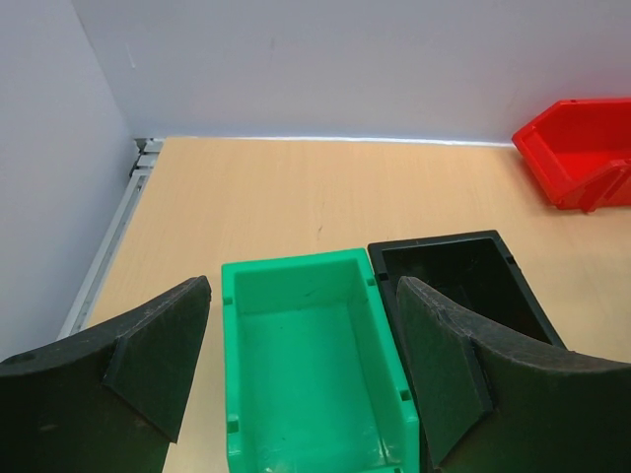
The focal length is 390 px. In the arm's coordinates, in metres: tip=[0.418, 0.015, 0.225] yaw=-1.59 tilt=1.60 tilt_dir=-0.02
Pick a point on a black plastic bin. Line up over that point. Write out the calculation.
Black plastic bin: pixel (471, 268)
Spot straight below the gripper: (310, 432)
Error right in the image ≈ 0.150 m
Error up in the image ≈ 0.128 m
Image right, in the arm's axes = (cos(yaw), sin(yaw)) = (cos(-1.59), sin(-1.59)) = (-0.019, -1.000)
Image up, in the arm's axes = (-sin(yaw), cos(yaw)) = (1.000, -0.019)
Move = error right × image right + error up × image up = 0.150 × (-0.019, -1.000) + 0.128 × (1.000, -0.019) = (0.125, -0.152) m
New position = tip + move = (0.418, 0.015) + (0.125, -0.152) = (0.543, -0.137) m
Distance to move = √(0.125² + (-0.152)²) = 0.197 m
Lined up before moving (within 0.02 m)? 0.197 ≥ 0.02, so no
